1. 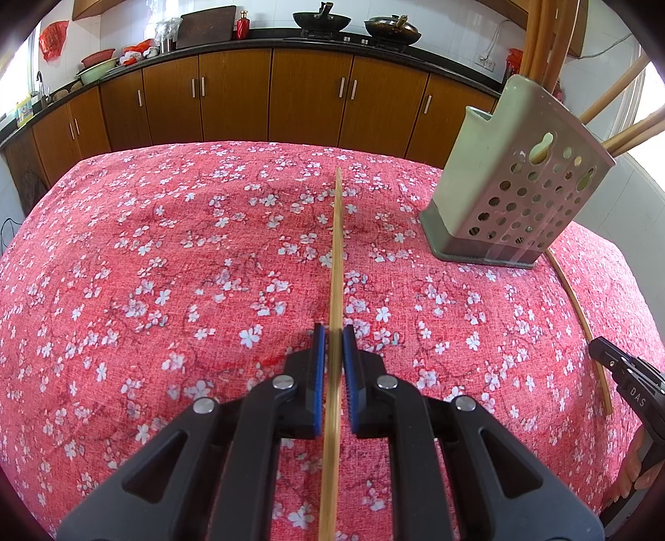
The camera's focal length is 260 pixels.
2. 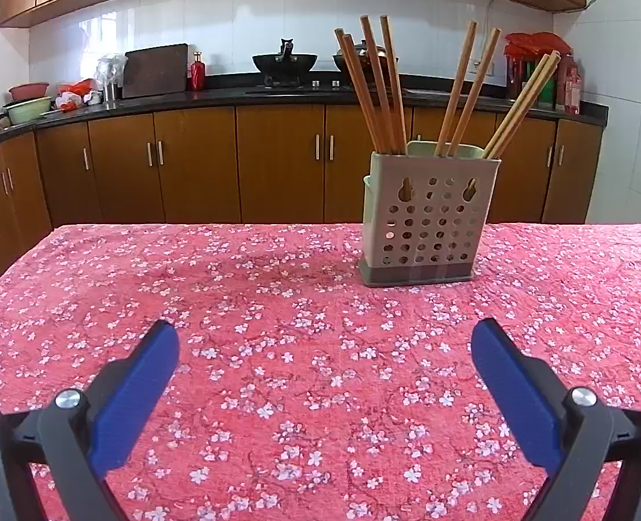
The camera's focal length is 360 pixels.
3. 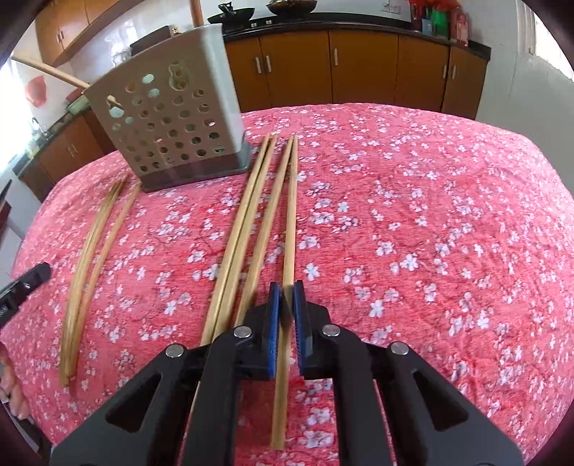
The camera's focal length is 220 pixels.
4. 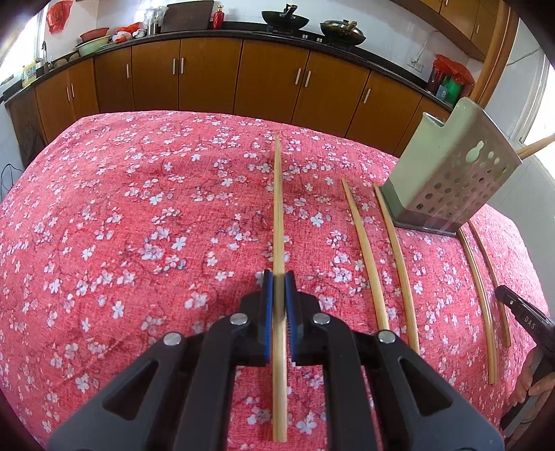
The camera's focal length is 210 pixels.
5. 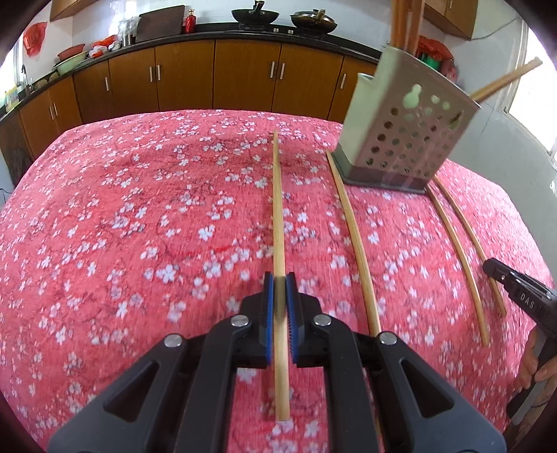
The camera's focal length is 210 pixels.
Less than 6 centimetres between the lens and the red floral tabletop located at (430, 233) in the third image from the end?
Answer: No.
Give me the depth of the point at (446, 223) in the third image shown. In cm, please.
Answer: About 14 centimetres.
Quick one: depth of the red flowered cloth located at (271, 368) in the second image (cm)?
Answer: About 26 centimetres.
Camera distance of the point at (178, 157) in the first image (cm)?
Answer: About 22 centimetres.
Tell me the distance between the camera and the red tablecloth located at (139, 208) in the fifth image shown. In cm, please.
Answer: About 15 centimetres.
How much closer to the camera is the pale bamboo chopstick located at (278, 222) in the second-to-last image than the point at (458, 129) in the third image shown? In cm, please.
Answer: 8 centimetres.
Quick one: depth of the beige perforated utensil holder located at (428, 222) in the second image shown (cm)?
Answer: About 34 centimetres.
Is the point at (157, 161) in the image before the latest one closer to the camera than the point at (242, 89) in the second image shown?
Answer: Yes.
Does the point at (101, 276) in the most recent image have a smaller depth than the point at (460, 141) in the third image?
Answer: Yes.
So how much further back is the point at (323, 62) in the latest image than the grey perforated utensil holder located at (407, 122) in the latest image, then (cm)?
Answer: About 81 centimetres.
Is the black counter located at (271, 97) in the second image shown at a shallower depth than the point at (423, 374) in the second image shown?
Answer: No.
